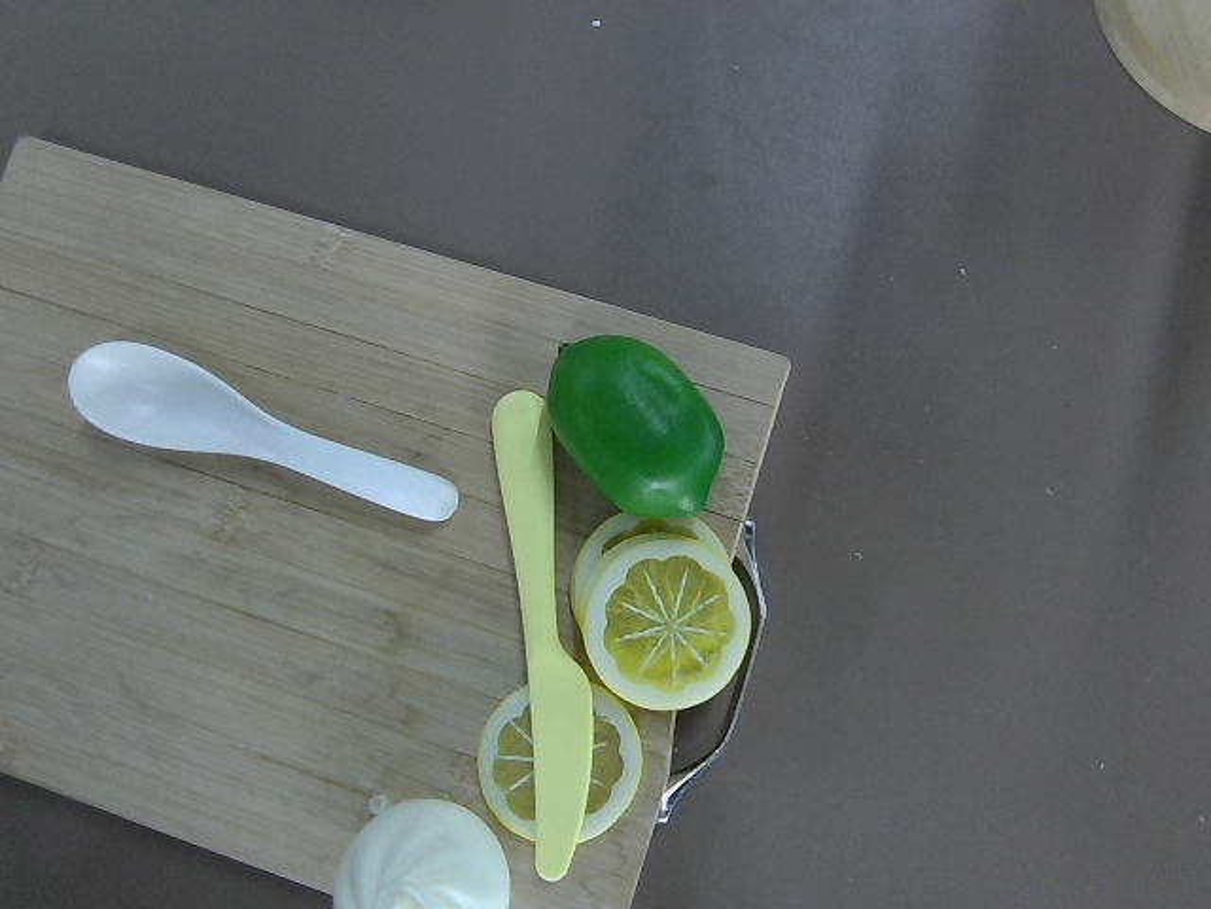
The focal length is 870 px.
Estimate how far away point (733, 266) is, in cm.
35.3
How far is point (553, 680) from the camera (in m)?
0.315
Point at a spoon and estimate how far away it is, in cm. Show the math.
Location: (144, 396)
Opposite edges: (70, 370), (456, 499)
Size in pixels = sqrt((456 - 70)^2 + (499 - 370)^2) = 407 px
True size ≈ 15.2 cm
Depth = focal length * true size / size in pixels = 870 * 15.2 / 407 = 32.5 cm
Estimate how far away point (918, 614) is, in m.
0.334
